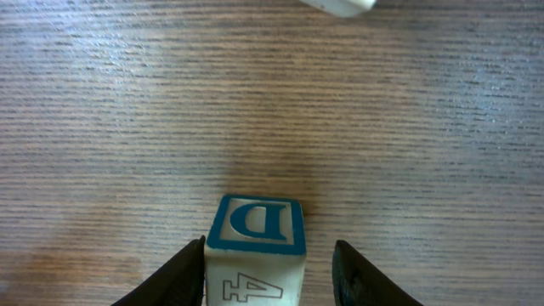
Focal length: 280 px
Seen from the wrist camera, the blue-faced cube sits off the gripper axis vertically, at 0.5 inches up.
